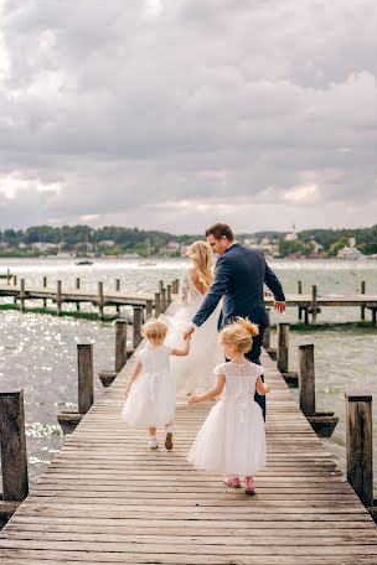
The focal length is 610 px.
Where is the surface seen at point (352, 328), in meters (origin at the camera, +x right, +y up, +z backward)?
(8.14, -2.31, -30.18)

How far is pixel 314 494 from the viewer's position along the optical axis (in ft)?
16.8

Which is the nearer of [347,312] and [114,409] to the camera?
[114,409]

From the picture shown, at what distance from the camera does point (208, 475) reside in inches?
221

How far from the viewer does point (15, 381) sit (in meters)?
17.8

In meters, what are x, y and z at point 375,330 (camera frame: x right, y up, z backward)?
(9.08, -2.33, -29.67)

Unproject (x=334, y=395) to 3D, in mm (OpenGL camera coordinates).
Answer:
(3688, -2873, -15489)

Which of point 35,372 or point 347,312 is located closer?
point 35,372

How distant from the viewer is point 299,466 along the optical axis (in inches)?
230

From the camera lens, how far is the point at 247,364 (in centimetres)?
504

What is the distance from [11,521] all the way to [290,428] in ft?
12.1

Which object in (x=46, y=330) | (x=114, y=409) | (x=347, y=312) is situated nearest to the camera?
(x=114, y=409)

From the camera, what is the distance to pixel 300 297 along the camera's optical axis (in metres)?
31.7

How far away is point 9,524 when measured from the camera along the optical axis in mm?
4560

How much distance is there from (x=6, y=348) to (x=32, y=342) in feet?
6.06

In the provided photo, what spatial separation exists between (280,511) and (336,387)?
12371 millimetres

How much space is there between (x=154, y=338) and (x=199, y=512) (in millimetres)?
1914

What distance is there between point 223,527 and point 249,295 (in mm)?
2248

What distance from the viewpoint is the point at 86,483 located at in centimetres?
542

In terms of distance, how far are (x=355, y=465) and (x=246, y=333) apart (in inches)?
65.3

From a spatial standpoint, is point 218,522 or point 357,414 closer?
point 218,522

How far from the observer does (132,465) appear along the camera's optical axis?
5930 millimetres

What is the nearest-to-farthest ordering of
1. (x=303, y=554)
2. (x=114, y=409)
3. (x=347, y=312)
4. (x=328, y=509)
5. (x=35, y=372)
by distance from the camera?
(x=303, y=554)
(x=328, y=509)
(x=114, y=409)
(x=35, y=372)
(x=347, y=312)
